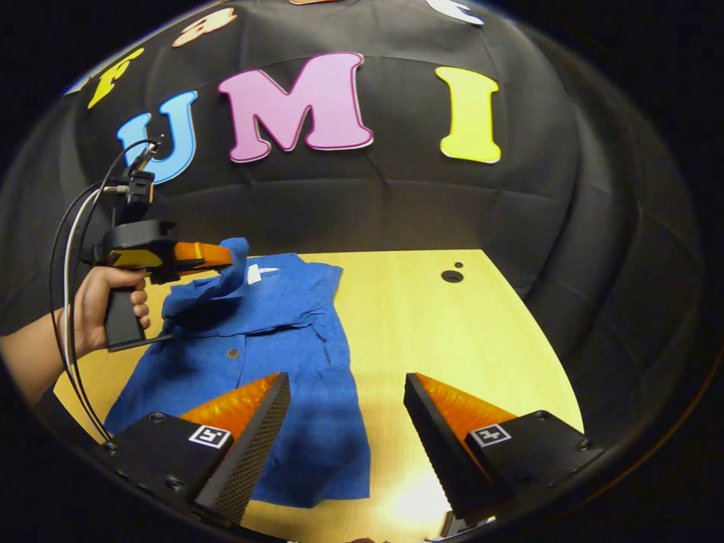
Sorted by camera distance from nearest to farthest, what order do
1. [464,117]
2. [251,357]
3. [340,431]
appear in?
[340,431]
[251,357]
[464,117]

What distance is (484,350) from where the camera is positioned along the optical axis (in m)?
0.34

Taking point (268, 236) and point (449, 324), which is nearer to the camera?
point (449, 324)

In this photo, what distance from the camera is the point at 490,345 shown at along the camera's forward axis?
347 millimetres

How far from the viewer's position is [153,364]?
0.27m

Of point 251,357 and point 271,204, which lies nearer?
point 251,357

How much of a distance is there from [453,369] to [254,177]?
62.3 cm

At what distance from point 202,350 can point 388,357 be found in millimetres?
318

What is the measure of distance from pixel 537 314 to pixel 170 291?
119.6 cm

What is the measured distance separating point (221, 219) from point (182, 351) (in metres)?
0.44

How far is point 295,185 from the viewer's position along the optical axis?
1.756 ft

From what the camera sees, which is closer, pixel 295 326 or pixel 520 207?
pixel 295 326

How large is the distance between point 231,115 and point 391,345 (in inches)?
25.96

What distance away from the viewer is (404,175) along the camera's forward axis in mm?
515

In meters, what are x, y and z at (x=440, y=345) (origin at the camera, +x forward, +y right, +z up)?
(0.362, 0.129, -0.134)

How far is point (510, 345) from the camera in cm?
33.7

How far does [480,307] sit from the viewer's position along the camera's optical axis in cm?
43.7

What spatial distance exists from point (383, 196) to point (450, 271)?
10.31 inches

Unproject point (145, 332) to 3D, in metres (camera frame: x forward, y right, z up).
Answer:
(0.361, -0.486, -0.154)

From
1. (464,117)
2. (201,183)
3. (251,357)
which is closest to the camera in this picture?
(251,357)

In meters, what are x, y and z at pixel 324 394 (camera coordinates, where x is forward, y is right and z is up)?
(0.276, -0.046, -0.183)

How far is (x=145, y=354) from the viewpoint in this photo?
28.7cm

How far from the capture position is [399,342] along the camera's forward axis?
0.38 metres
